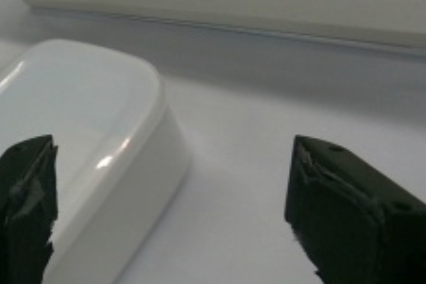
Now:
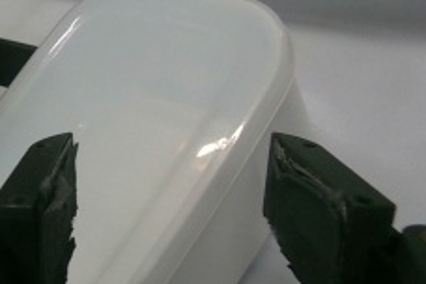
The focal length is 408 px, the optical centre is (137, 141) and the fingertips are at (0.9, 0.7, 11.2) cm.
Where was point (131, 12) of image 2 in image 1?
[64, 61]
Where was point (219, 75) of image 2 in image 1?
[116, 110]
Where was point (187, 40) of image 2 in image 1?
[99, 84]
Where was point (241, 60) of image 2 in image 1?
[130, 100]
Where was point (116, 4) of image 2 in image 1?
[54, 54]
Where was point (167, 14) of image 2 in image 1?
[88, 65]
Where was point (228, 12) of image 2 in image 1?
[126, 66]
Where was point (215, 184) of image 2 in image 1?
[102, 186]
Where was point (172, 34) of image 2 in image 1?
[90, 79]
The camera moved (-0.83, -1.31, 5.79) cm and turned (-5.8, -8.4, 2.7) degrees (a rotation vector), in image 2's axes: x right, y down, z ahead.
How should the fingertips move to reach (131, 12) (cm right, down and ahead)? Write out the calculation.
In image 1: (64, 61)
Lens distortion: small, but the shift is too small to rely on once the turn is undone
Depth by eye ≈ 15.7 cm
Right of the camera = (x − centre x) × depth / focal length = (131 − 137) × 15.7 / 408 = -0.2 cm
Down from the camera = (y − centre y) × depth / focal length = (12 − 141) × 15.7 / 408 = -5.0 cm
From the fingertips = (right, down, depth) − fingertips = (-0.2, -5.0, 15.7) − (0.9, 0.7, 11.2) = (-1.1, -5.7, 4.5) cm
Would closing now pinch that exact spot? no
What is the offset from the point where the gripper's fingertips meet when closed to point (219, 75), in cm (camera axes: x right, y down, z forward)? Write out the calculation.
In image 1: (116, 110)
Lens distortion: small
With the camera's turn undone = (116, 110) rotated by (5.8, 8.4, -2.7) degrees = (174, 67)
Shift in x = 174 − 219 = -45 px
Pixels from centre = 174 − 137 = 37 px
Depth = (focal length × move right − pixels from centre × move ahead) / shift = (408 × (-0.83) − 37 × 5.79) / (-45) = (-338.64 − 214.23) / (-45) = -552.87 / (-45) = 12.3 cm
Right of the camera = (x − centre x) × depth / focal length = (219 − 137) × 12.3 / 408 = 2.5 cm
Down from the camera = (y − centre y) × depth / focal length = (75 − 141) × 12.3 / 408 = -2.0 cm
From the fingertips = (right, down, depth) − fingertips = (2.5, -2.0, 12.3) − (0.9, 0.7, 11.2) = (1.6, -2.7, 1.1) cm
Would closing now pinch that exact spot? no
